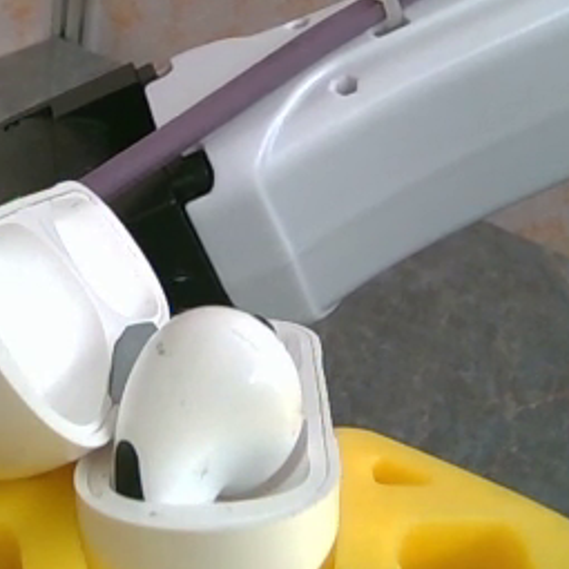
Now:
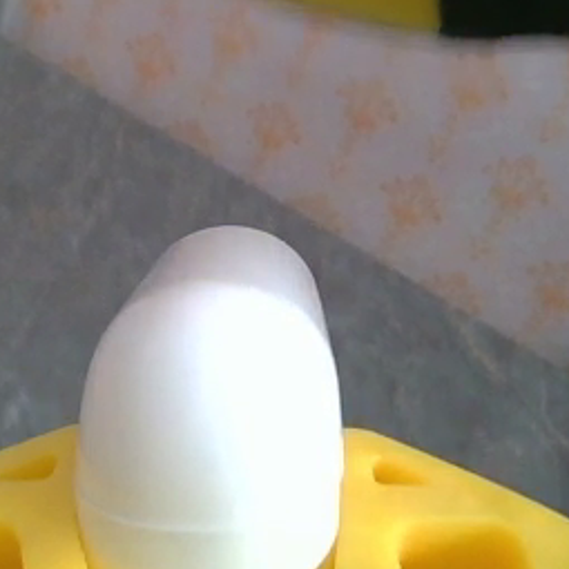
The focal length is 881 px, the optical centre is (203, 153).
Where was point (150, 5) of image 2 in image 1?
[223, 2]
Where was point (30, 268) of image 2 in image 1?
hidden
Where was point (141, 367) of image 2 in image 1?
moved
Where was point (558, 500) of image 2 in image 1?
out of view
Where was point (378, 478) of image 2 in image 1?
on the gripper
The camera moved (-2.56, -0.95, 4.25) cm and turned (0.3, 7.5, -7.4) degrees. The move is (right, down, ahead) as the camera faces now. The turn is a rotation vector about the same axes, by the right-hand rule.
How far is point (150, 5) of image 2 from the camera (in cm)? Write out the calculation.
In image 1: (223, 2)
Lens distortion: small
With the camera's turn undone = (223, 2) rotated by (-0.3, -7.5, 7.4) degrees = (127, 3)
Disparity in x = 127 - 150 = -23 px
Pixels from centre = 127 - 203 = -76 px
Depth = (focal length · move right - pixels from centre · move ahead) / disparity = (881 · (-2.56) - (-76) · 4.25) / (-23) = (-2255.36 - (-323)) / (-23) = -1932.36 / (-23) = 84.0 cm
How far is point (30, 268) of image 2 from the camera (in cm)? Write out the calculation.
In image 1: hidden, so can't triangulate
Depth by eye ≈ 58.2 cm
